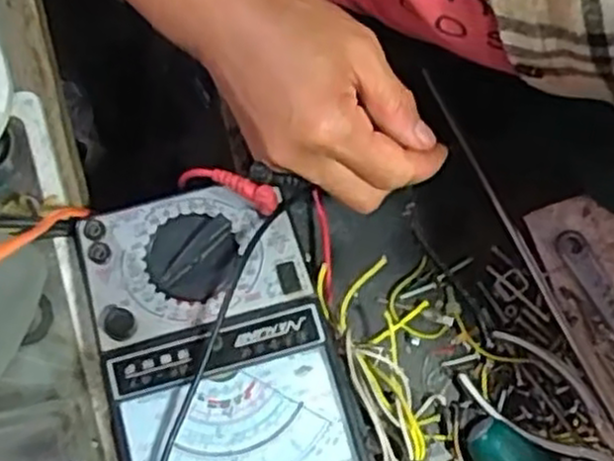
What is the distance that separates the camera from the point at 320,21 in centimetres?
35.4

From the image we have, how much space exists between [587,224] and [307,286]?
176 mm

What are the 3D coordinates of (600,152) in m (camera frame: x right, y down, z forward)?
(0.170, -0.044, 0.451)

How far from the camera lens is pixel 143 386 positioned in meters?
0.352

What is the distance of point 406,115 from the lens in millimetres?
370

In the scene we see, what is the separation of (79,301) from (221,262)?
81 millimetres

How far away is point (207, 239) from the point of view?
383 millimetres

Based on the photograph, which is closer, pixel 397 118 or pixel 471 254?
pixel 397 118

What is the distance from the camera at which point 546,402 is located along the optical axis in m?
0.411

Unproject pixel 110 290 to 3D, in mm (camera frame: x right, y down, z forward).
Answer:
(-98, 31, 378)

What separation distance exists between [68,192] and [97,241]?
1.88 inches

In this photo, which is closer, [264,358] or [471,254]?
[264,358]

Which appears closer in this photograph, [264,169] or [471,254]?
[264,169]

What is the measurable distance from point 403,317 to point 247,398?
0.349 feet

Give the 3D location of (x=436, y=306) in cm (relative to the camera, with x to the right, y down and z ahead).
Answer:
(7.2, 4.3, 42.3)

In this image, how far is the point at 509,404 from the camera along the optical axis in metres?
0.412

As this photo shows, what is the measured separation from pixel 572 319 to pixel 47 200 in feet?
0.968

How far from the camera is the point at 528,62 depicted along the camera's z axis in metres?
0.325

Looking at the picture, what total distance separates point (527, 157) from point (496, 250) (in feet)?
0.219

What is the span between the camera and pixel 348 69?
0.355 meters

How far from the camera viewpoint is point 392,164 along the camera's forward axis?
35.7 centimetres
